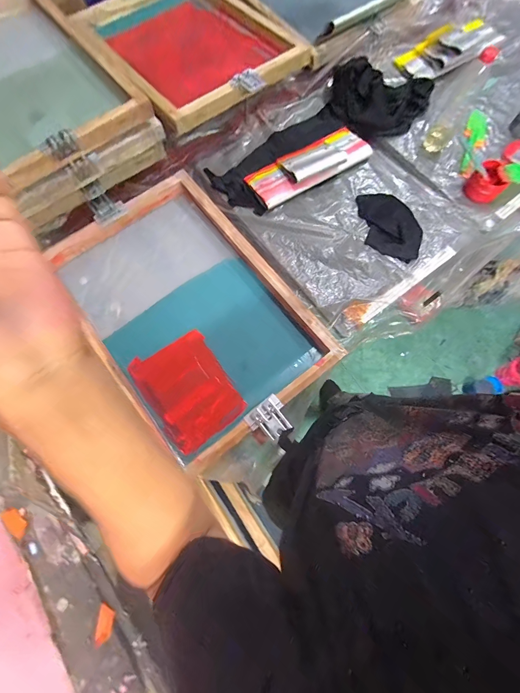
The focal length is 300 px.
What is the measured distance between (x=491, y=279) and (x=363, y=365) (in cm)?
67.7

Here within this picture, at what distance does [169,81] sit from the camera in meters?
1.02

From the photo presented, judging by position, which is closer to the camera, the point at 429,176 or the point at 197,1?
the point at 429,176

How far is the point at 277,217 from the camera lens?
81.7cm

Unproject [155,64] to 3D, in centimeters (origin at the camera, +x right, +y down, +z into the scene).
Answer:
(-34.6, -93.2, 99.5)

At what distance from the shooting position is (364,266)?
30.47 inches

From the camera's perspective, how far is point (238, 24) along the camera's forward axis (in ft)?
3.37

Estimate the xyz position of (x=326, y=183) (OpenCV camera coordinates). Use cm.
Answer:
(19.1, -46.5, 86.1)

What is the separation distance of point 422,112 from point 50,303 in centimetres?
117.7

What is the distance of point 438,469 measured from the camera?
250 mm

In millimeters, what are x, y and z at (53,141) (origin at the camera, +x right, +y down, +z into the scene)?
(-461, -457, 673)

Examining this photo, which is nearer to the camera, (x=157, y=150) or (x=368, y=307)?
(x=368, y=307)

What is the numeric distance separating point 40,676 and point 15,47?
169.6 centimetres

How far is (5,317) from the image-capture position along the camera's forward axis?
0.15 m

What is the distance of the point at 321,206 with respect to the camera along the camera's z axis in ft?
2.75

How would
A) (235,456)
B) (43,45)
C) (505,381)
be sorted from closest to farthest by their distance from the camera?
(235,456), (43,45), (505,381)

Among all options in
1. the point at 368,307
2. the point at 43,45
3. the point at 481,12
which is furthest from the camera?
the point at 481,12

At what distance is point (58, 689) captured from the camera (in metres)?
0.62

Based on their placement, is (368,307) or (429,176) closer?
(368,307)

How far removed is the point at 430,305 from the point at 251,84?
750mm

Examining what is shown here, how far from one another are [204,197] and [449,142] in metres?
0.75

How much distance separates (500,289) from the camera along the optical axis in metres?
1.09

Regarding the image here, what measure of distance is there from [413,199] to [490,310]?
1.23 meters
